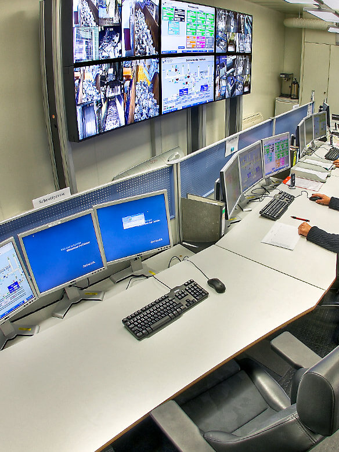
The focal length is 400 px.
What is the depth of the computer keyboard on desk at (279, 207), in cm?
331.8
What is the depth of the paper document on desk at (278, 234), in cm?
286.5
